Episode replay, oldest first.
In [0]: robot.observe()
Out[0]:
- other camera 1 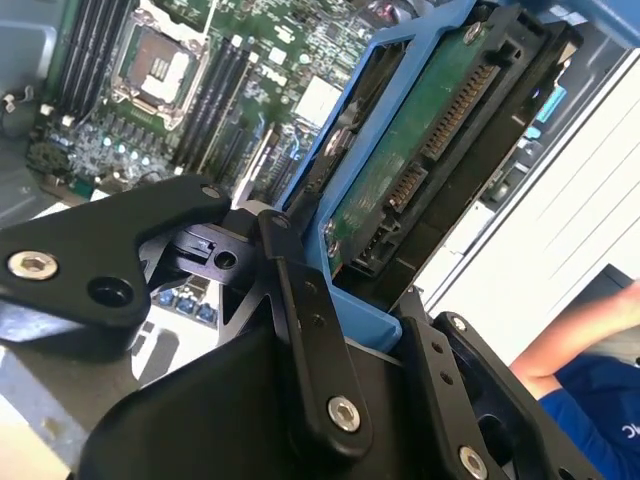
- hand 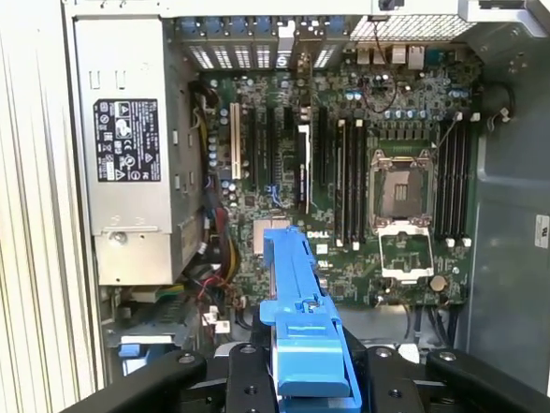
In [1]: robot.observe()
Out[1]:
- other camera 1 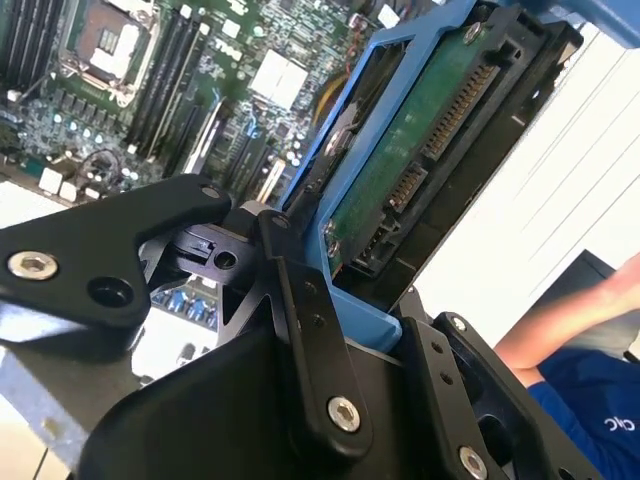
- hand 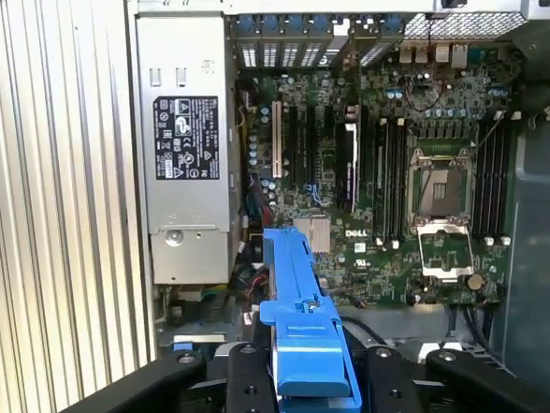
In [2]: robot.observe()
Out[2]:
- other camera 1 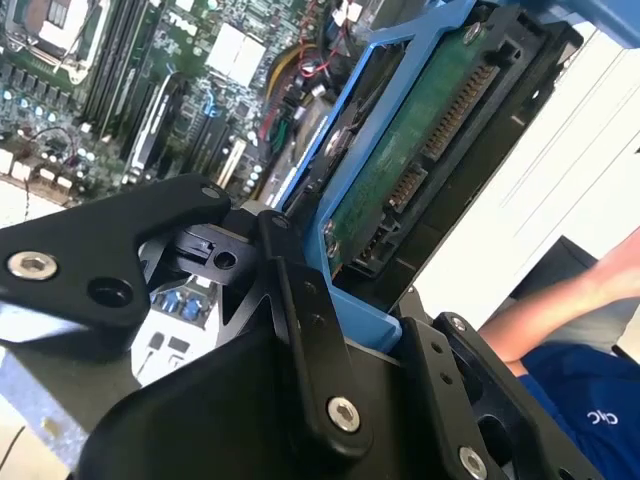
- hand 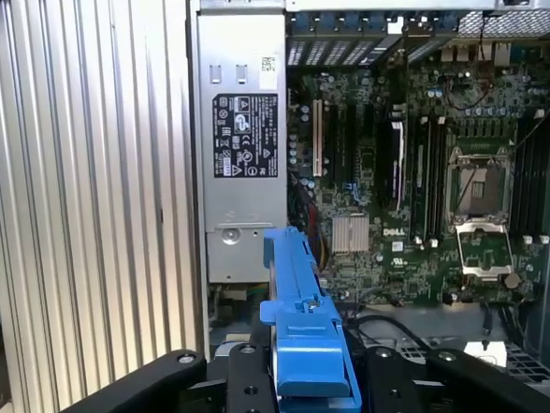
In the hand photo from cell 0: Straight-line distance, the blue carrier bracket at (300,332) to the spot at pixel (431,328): 45 centimeters.
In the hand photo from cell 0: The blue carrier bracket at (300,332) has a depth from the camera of 12 centimeters.
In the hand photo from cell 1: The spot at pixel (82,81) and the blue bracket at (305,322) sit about 47 centimeters from each other.
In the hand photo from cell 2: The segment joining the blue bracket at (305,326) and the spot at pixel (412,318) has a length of 43 centimeters.
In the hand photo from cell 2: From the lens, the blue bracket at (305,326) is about 12 centimeters away.
